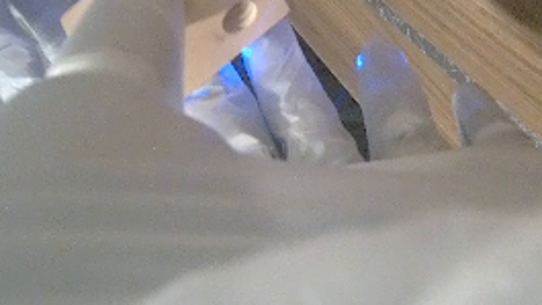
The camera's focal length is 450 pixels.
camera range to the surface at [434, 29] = 28.3 cm
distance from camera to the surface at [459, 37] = 26.2 cm
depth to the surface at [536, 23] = 19.0 cm
